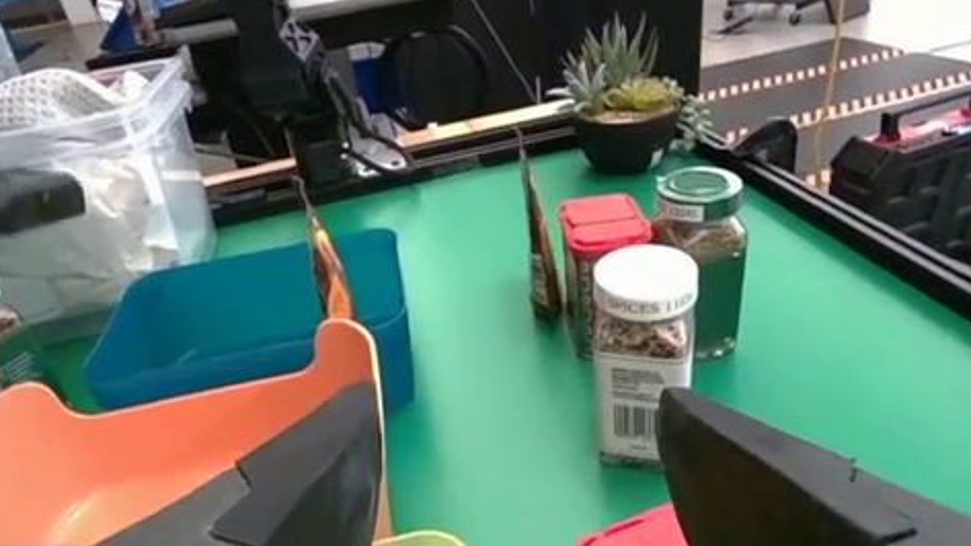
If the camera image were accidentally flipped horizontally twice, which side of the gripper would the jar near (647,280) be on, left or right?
right

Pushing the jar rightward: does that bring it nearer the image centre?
no

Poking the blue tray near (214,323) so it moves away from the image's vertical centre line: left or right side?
right

